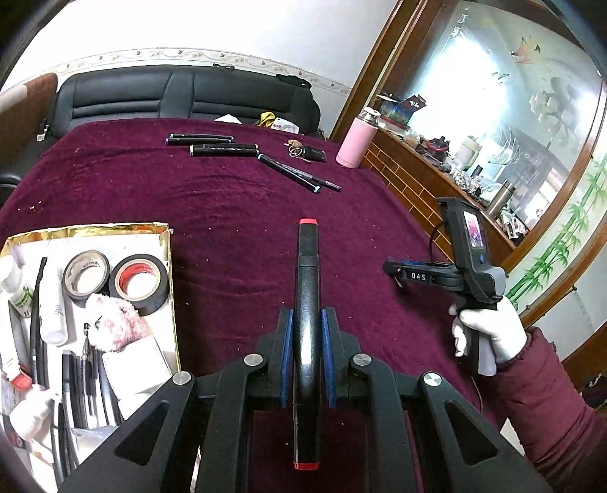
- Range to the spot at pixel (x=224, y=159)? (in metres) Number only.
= 0.399
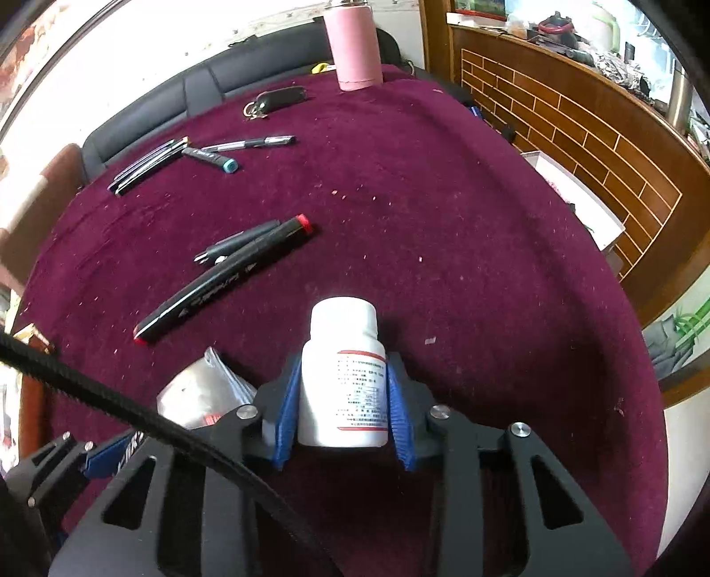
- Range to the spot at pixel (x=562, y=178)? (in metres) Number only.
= 0.438
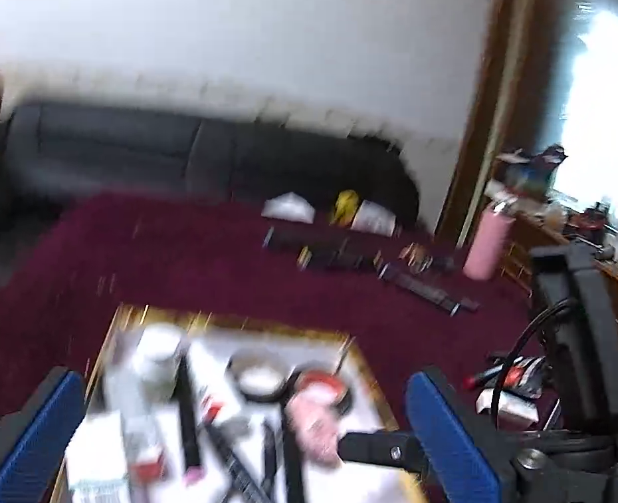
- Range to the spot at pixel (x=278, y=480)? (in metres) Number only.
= 0.254
